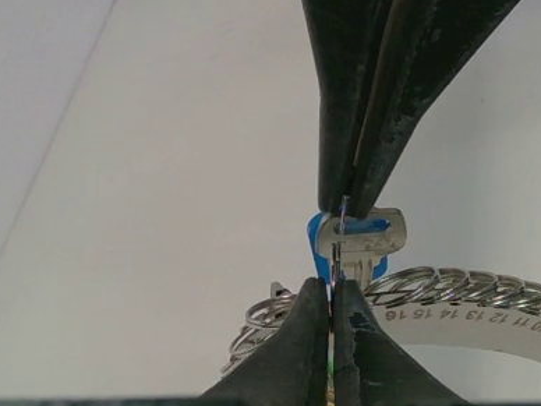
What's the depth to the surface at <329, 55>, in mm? About 106 millimeters.
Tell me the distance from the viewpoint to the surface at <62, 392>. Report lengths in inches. About 20.6 inches.
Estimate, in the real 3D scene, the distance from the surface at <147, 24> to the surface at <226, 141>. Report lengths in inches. About 11.8 inches.
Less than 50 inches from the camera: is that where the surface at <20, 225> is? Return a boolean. True
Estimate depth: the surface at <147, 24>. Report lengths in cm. About 77.8 centimeters.
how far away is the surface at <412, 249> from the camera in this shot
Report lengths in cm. About 37.4 centimeters.
